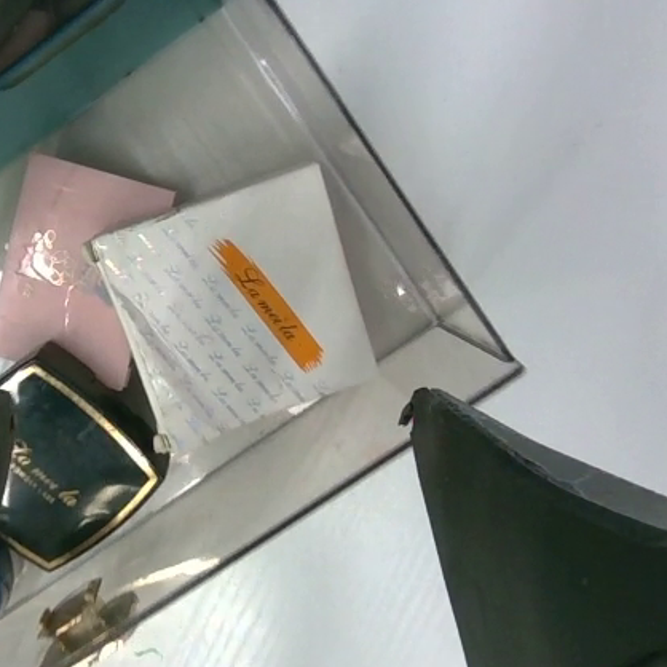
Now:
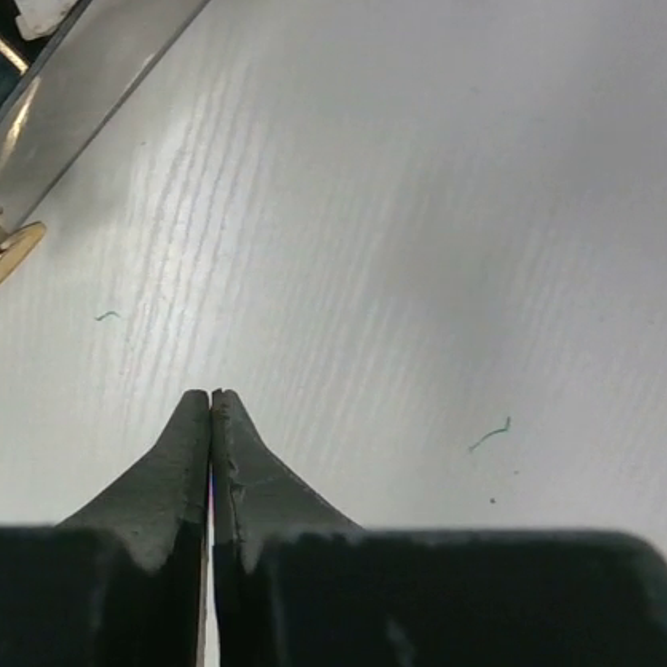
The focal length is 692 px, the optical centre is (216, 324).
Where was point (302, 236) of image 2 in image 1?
[335, 606]
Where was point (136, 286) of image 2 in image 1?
[182, 629]
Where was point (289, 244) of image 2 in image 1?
[324, 611]
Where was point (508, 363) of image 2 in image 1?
out of view
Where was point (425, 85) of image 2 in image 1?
hidden
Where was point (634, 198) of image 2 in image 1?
hidden
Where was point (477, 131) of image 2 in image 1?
hidden
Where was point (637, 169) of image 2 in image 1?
hidden
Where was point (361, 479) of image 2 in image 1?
out of view
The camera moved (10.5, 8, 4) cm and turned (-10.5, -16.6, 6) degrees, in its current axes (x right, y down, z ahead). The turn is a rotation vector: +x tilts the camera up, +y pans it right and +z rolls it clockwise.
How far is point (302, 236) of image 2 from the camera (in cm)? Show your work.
In image 1: (335, 606)
Lens distortion: small
Corrected for the turn = (335, 606) rotated by (10.5, 16.6, -6) degrees = (570, 462)
Shift in x = 570 − 302 = 268 px
Pixels from centre = 570 − 216 = 354 px
Depth = (focal length × move right − pixels from centre × move ahead) ÷ shift = (692 × 10.5 − 354 × 4) ÷ 268 = (7266 − 1416) ÷ 268 = 5850 ÷ 268 = 21.8 cm
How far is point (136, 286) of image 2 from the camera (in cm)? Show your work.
In image 1: (182, 629)
Lens distortion: small
Corrected for the turn = (182, 629) rotated by (10.5, 16.6, -6) degrees = (407, 486)
Shift in x = 407 − 136 = 271 px
Pixels from centre = 407 − 216 = 191 px
Depth = (focal length × move right − pixels from centre × move ahead) ÷ shift = (692 × 10.5 − 191 × 4) ÷ 271 = (7266 − 764) ÷ 271 = 6502 ÷ 271 = 24.0 cm
